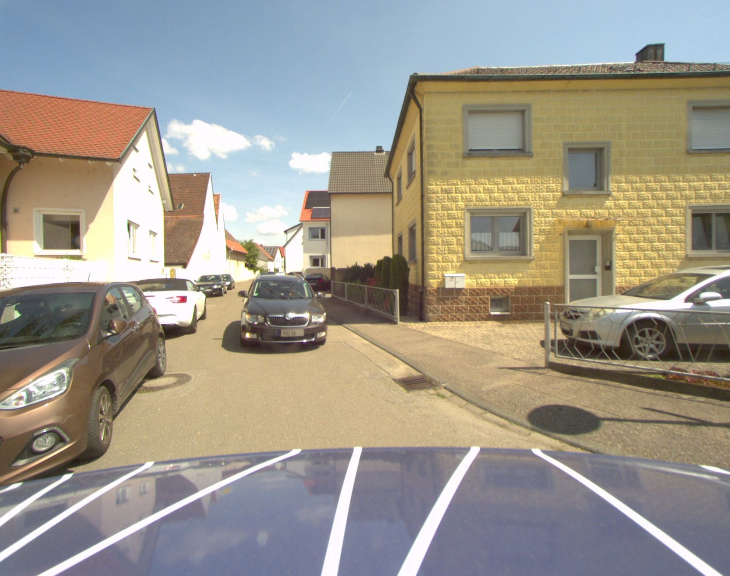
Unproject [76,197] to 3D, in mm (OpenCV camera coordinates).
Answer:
(-8930, -2792, 10477)

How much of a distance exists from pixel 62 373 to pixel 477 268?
29.4 feet

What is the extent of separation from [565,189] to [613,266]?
2491 mm

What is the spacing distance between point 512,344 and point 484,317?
218cm

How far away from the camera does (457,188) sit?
948cm

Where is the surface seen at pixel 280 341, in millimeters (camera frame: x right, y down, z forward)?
(-1538, 970, 6350)

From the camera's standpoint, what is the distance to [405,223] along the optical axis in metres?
13.9

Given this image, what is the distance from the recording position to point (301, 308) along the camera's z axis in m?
7.14

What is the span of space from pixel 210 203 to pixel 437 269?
28507mm

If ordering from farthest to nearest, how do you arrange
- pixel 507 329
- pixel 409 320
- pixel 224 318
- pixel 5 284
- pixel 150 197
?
pixel 150 197
pixel 224 318
pixel 409 320
pixel 507 329
pixel 5 284

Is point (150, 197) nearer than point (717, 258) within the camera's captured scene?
No

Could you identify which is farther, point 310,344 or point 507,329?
point 507,329

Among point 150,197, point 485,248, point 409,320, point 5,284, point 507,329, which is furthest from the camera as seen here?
point 150,197

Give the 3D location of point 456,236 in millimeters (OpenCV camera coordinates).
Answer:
(2527, -1428, 9621)

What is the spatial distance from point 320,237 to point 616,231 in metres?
28.2

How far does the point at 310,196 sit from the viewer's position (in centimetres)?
3782

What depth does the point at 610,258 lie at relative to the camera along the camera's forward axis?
9.77 metres

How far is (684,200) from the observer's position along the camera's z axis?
9.62 meters

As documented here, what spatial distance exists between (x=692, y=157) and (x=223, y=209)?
42115mm

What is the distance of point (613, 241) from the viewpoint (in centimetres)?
971

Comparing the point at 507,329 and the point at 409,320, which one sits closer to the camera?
the point at 507,329

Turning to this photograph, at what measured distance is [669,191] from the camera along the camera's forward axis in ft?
31.5

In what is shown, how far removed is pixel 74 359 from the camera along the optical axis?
304 centimetres
